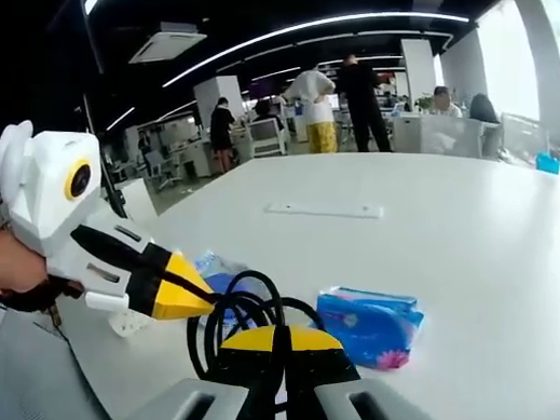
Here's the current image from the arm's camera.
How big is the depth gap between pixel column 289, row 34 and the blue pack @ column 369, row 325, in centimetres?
365.1 centimeters
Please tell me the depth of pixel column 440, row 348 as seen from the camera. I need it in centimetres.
18.0 centimeters
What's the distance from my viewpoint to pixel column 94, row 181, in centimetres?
12.3 centimeters
